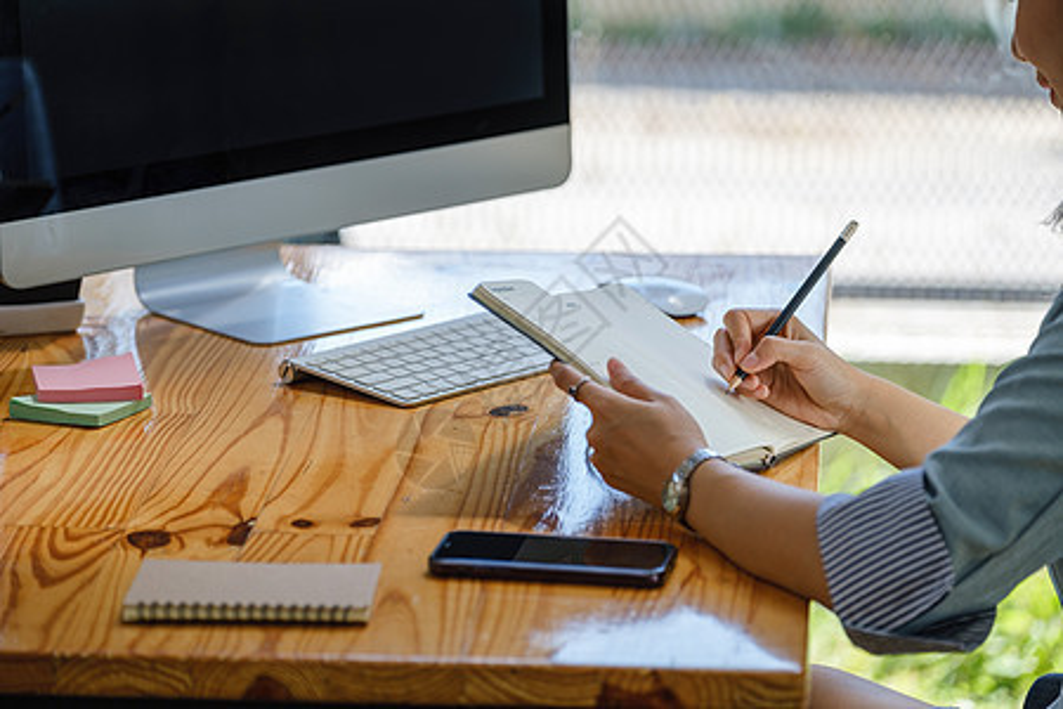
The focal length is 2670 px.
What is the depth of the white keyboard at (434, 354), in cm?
215.9
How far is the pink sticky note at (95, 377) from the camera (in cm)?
208.5
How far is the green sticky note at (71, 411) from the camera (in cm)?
206.0
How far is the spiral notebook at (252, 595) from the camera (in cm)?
177.3
